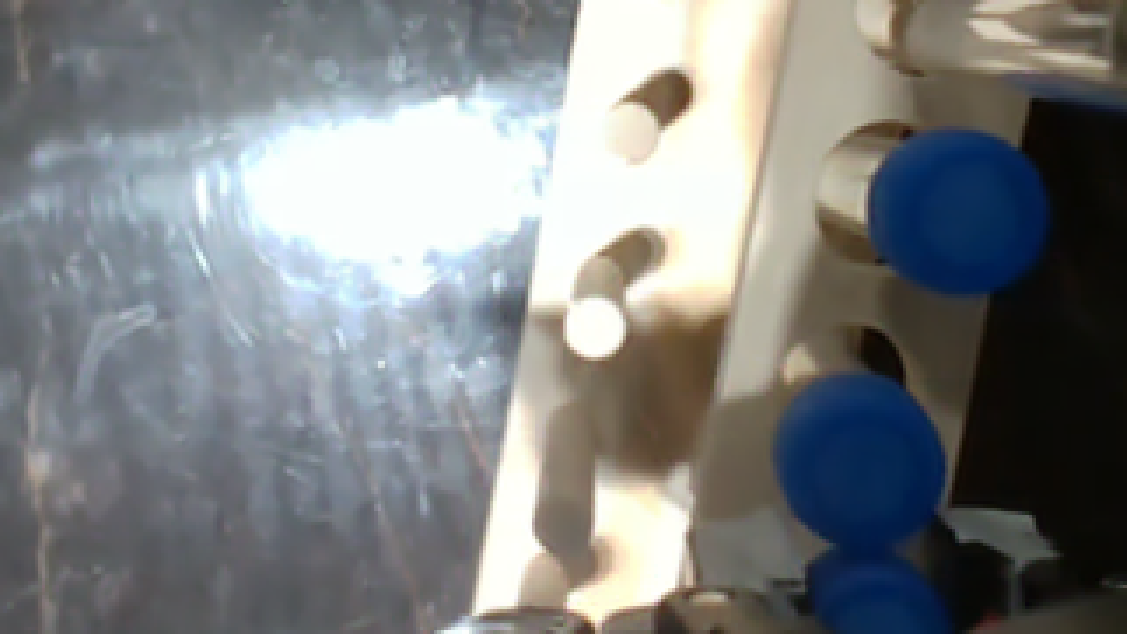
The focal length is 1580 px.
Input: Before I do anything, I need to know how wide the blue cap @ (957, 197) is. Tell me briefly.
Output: Approximately 2.1 centimetres.
